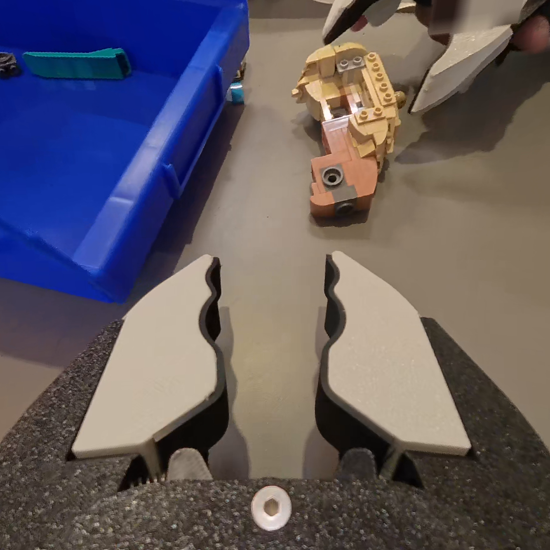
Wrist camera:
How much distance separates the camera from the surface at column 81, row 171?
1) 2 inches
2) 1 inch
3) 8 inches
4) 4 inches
3)
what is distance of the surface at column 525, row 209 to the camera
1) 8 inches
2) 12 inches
1)
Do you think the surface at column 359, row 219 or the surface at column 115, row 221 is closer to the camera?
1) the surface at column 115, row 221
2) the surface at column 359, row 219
1)
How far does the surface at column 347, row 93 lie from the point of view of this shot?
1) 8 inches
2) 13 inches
1)
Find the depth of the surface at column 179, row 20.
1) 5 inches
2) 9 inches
2)
